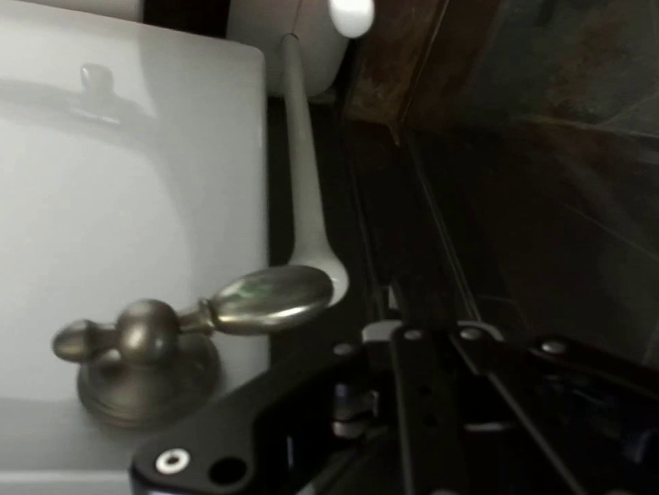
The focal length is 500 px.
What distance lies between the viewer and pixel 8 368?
0.523 feet

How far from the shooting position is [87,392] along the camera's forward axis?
150mm

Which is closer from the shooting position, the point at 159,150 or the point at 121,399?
the point at 121,399

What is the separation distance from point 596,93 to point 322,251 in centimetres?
63.0

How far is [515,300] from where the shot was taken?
0.483 m

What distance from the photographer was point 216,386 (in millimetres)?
165

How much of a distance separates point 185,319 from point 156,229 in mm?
78

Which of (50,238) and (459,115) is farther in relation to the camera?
(459,115)

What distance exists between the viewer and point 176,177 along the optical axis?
247 mm

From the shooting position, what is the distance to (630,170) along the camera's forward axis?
0.708m

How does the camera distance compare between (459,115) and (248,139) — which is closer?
(248,139)

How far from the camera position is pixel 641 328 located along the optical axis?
1.617 feet

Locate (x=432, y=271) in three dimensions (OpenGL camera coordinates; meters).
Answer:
(0.099, -0.023, -0.486)

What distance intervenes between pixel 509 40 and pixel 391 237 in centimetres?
32.5

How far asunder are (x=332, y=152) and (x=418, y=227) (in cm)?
15.1

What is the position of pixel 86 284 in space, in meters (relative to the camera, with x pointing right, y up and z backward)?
(-0.092, -0.014, -0.189)

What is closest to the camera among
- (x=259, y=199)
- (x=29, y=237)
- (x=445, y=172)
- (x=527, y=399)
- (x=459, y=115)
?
(x=527, y=399)

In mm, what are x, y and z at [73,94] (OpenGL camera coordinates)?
(-142, 84, -278)

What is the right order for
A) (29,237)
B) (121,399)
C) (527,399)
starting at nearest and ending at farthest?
(527,399)
(121,399)
(29,237)

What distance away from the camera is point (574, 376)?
111 millimetres

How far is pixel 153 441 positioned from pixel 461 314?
1.293 feet

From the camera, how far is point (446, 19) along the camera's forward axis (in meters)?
0.588

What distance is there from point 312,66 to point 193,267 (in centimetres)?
51.4
